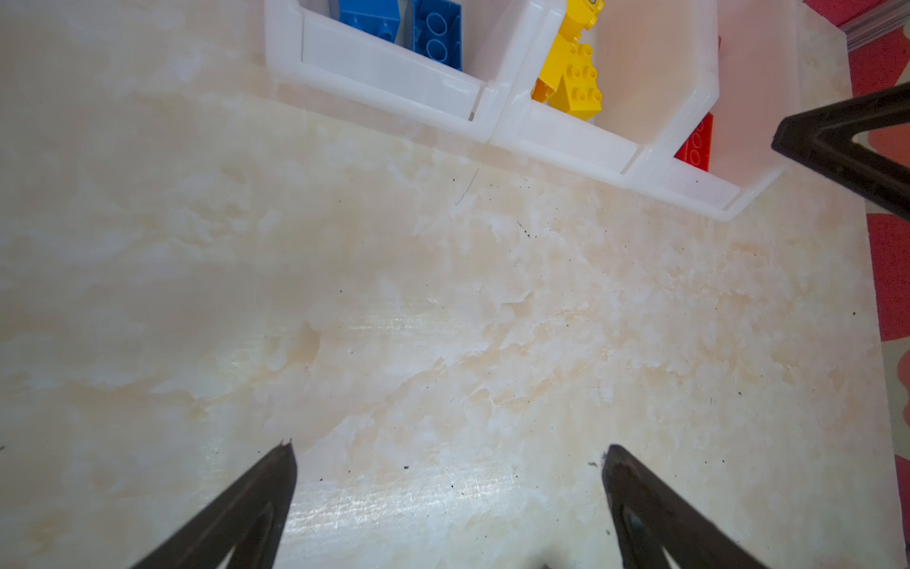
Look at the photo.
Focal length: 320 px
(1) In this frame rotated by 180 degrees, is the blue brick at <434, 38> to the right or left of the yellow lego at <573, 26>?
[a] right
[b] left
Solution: [a]
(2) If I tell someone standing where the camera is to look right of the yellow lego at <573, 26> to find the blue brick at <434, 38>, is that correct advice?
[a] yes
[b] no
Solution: [b]
